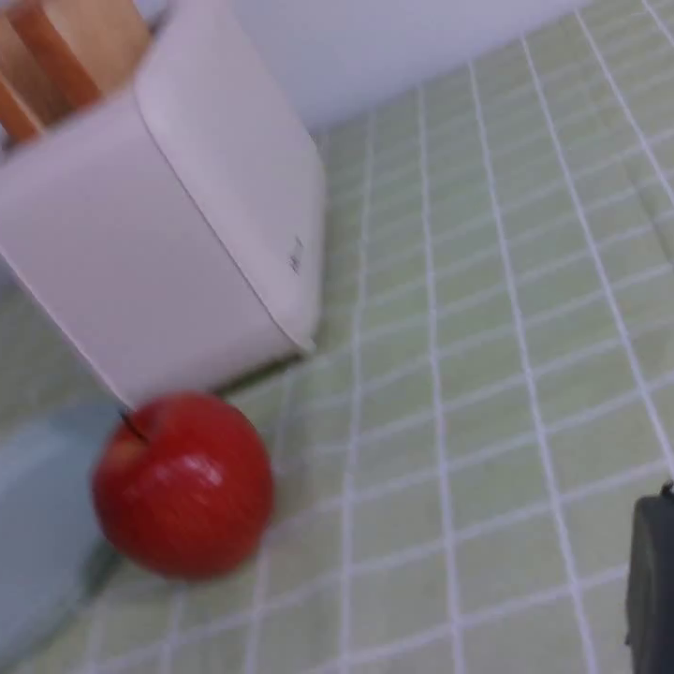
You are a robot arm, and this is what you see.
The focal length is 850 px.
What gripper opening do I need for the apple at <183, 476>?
0.081 m
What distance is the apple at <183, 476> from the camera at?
0.365 m
